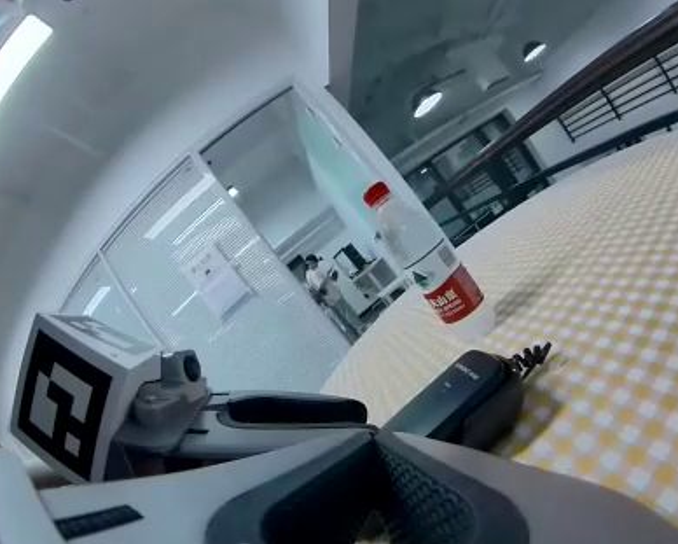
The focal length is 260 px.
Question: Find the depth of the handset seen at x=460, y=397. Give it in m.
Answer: The depth is 0.146 meters.

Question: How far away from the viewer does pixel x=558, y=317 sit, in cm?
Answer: The camera is 20.5 centimeters from pixel x=558, y=317.

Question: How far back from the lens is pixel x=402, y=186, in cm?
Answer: Depth: 180.4 centimeters.

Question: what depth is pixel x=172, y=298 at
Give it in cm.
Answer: I'd say 182.4 centimeters.

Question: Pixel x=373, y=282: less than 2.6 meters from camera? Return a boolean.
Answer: False

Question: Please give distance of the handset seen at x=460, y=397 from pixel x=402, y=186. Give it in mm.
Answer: Straight line: 1835 millimeters.

